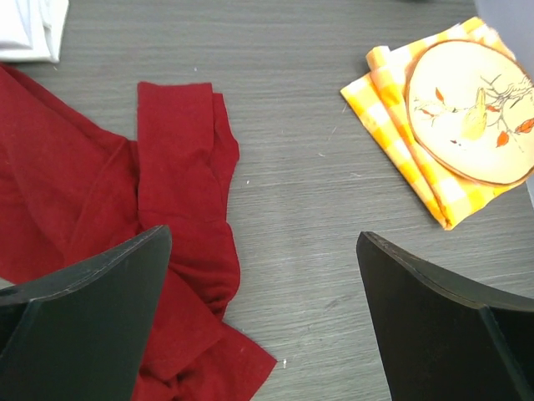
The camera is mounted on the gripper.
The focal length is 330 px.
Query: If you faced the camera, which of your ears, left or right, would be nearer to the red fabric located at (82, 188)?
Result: right
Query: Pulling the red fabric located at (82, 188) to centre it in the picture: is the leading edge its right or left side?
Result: right
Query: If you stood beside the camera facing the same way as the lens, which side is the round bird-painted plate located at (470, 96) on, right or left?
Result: right
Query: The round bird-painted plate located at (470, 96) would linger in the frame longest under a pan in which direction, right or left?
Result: right
